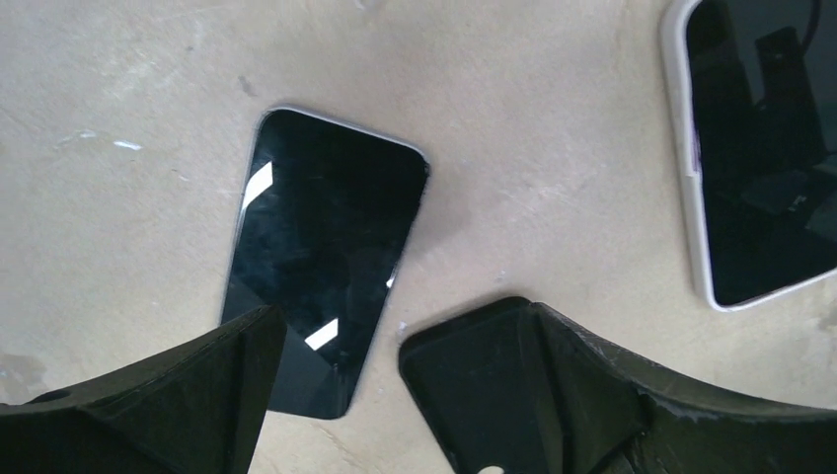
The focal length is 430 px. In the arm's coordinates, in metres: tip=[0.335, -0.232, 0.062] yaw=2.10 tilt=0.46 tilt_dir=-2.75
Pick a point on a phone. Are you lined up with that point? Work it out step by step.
Phone: at (339, 177)
Where the gripper would land: (400, 263)
Offset right in the image ~ -0.023 m
Offset up in the image ~ 0.039 m
Image right, in the arm's axes = (cos(yaw), sin(yaw)) = (cos(2.10), sin(2.10)) = (-0.505, 0.863)
Image up, in the arm's axes = (-sin(yaw), cos(yaw)) = (-0.863, -0.505)
Move = offset right * image right + offset up * image up = -0.023 * (-0.505, 0.863) + 0.039 * (-0.863, -0.505) = (-0.022, -0.040) m
Goal = tip + move = (0.335, -0.232) + (-0.022, -0.040) = (0.313, -0.272) m
Length of the move = sqrt((-0.022)**2 + (-0.040)**2) = 0.046 m
Lined up (within 0.02 m)? 0.046 >= 0.02, so no
